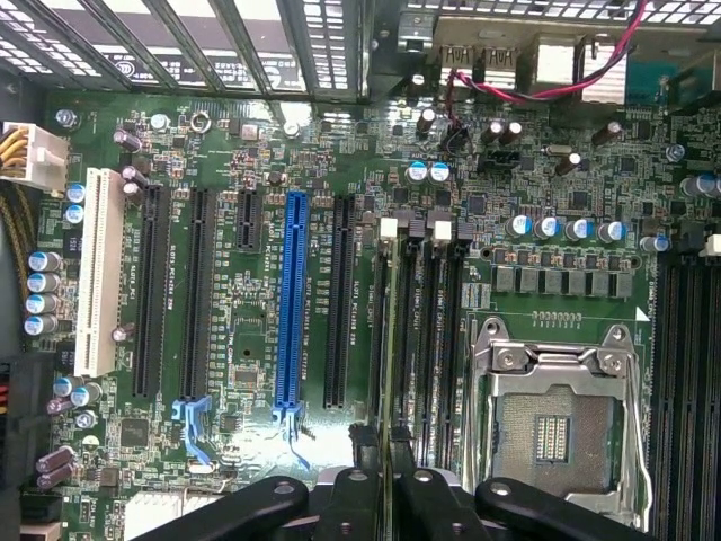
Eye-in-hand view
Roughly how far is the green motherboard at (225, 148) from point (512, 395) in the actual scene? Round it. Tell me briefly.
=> Around 16 centimetres, point to point.
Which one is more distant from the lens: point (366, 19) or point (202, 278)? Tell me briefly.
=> Point (202, 278) is further away.
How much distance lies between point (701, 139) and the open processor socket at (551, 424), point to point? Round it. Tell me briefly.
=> Around 14 centimetres, point to point.
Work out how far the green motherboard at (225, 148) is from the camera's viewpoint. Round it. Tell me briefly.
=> 19 centimetres or so.
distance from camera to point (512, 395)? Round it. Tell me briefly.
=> Roughly 19 centimetres.
